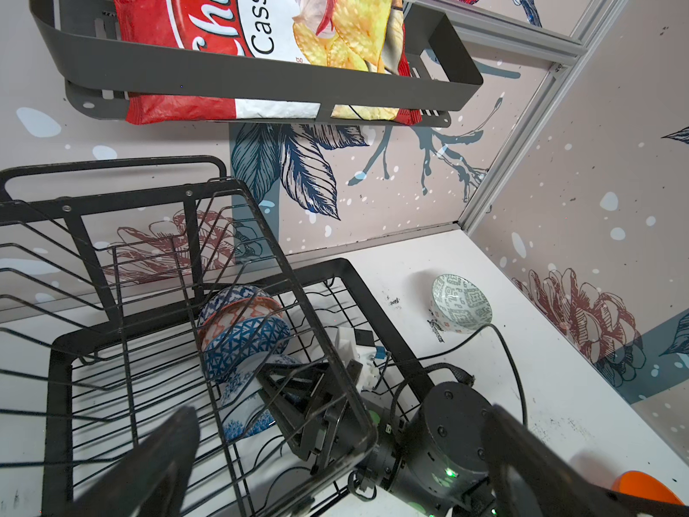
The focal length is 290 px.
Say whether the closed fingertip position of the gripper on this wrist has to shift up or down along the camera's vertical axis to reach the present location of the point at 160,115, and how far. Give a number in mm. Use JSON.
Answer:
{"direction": "up", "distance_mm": 153}

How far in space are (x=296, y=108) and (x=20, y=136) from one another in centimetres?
31.5

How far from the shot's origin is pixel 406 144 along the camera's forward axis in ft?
1.930

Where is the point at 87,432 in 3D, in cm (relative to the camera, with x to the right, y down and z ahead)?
(-28.9, 18.2, 32.3)

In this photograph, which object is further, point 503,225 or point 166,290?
point 503,225

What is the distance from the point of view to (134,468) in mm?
69

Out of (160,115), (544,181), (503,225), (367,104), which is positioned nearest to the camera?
(160,115)

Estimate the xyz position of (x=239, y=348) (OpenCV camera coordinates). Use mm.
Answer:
(-125, 99, 343)

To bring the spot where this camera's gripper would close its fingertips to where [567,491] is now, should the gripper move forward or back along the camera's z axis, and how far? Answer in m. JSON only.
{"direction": "back", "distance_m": 0.032}

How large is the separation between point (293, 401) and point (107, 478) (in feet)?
0.755

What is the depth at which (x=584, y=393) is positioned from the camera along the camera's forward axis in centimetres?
55.4

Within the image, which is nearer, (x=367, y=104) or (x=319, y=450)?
(x=319, y=450)

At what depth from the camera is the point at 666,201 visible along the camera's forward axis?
519 millimetres

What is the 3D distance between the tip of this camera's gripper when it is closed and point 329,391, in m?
0.182

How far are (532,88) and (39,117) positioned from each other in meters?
0.826

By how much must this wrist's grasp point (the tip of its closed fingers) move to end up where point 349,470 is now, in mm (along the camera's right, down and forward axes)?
(5, 63, 72)

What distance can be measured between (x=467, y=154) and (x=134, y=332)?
0.721 meters

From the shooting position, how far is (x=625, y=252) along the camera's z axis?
1.904ft

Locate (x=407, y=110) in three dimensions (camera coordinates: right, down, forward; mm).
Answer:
(71, -157, 328)

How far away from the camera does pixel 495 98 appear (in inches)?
23.78

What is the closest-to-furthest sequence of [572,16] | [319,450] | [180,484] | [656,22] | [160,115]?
[180,484] < [160,115] < [319,450] < [656,22] < [572,16]

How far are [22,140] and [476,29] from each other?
0.596m

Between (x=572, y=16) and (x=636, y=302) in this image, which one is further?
(x=636, y=302)

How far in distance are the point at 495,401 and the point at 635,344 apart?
13.71 inches

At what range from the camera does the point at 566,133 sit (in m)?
0.627

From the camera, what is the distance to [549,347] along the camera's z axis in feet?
1.992

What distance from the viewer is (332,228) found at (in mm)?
649
